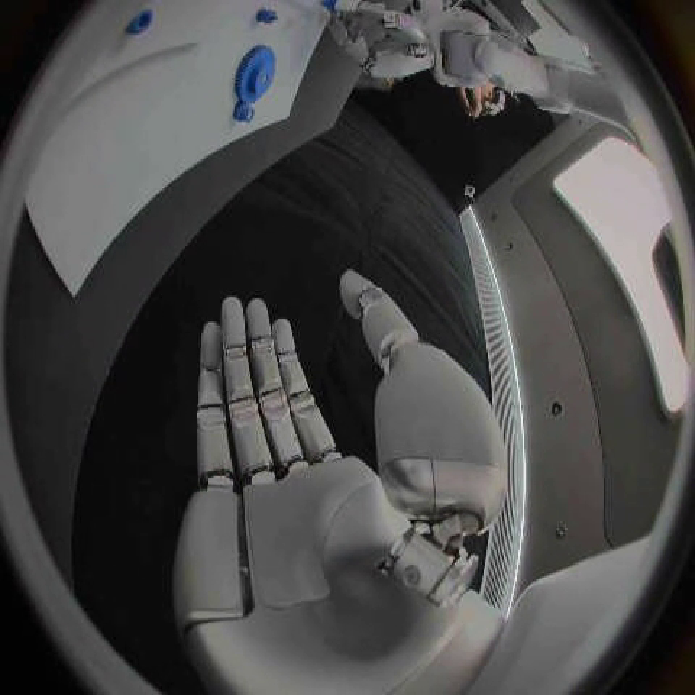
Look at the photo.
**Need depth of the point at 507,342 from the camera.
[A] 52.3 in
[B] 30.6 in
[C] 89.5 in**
[A] 52.3 in

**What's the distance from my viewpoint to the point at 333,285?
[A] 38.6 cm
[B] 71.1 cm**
[B] 71.1 cm

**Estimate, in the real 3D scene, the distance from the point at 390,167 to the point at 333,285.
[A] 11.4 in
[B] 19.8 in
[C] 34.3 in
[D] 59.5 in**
[D] 59.5 in

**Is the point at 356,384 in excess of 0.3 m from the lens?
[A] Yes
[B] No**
[A] Yes

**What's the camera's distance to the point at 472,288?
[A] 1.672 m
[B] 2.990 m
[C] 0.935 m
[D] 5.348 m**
[A] 1.672 m

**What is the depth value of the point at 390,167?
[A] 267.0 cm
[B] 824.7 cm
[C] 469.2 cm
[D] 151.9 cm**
[D] 151.9 cm

